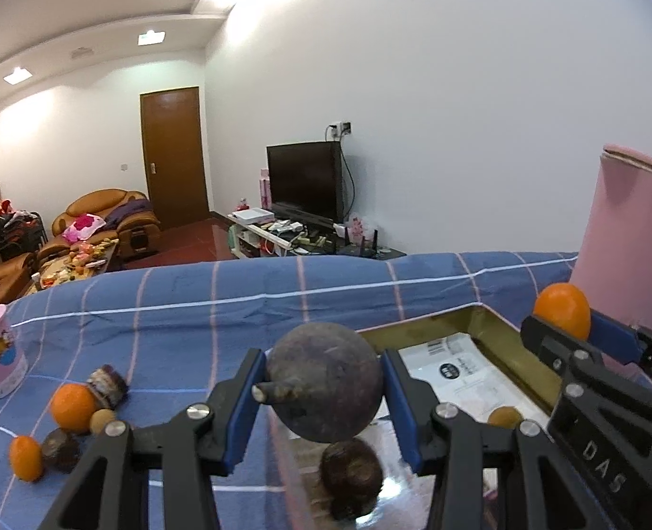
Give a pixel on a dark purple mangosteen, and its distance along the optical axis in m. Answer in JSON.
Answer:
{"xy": [324, 380], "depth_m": 0.092}

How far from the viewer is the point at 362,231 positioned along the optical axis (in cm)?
149.7

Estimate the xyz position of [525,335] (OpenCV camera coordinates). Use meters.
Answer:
(0.103, 0.035, 0.121)

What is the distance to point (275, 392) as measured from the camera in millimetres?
87

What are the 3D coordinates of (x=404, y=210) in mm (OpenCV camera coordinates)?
(375, -262, 1348)

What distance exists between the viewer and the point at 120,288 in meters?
0.272

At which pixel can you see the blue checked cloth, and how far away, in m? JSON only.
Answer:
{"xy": [179, 309], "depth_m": 0.262}

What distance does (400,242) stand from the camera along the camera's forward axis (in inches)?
55.97

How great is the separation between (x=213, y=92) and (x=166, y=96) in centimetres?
78.0

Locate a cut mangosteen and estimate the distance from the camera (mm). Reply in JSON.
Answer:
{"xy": [108, 387], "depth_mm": 176}

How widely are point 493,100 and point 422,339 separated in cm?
104.9

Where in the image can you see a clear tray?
[312, 518]

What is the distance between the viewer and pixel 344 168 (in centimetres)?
159.3

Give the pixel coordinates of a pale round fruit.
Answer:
[102, 421]

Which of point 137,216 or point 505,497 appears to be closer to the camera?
point 505,497

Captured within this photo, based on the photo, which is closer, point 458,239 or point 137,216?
point 458,239

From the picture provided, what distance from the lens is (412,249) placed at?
136.6 cm

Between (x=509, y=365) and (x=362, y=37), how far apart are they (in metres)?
1.639

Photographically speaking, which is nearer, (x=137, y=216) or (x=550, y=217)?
(x=550, y=217)

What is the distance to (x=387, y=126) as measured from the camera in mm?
1289

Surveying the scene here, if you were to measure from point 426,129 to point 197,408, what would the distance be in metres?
1.312

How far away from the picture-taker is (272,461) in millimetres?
156
